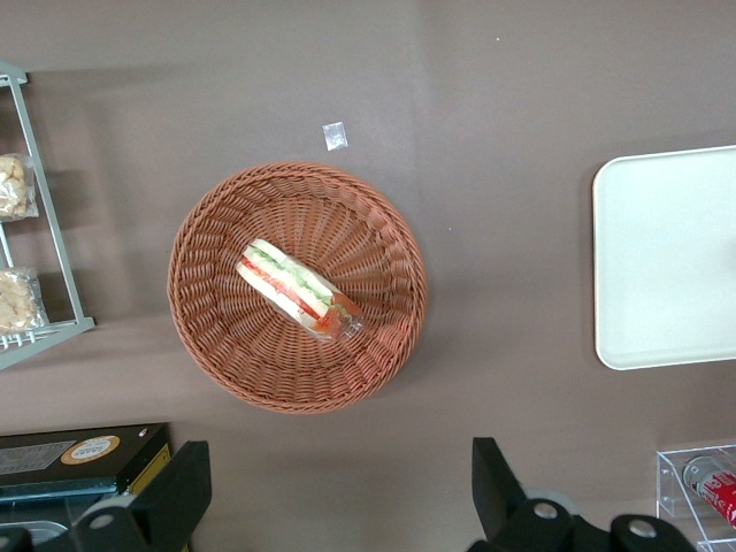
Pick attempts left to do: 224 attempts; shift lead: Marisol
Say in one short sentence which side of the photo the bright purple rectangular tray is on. The rectangular tray on the right side is white, not purple.
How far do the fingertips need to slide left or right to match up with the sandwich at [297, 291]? 2.4 inches to the left, roughly.
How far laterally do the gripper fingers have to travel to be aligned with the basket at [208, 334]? I'd say 7.3 inches to the left.
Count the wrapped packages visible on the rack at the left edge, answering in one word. Two
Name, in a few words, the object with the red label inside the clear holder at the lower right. A drink can
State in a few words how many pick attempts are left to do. 224 attempts
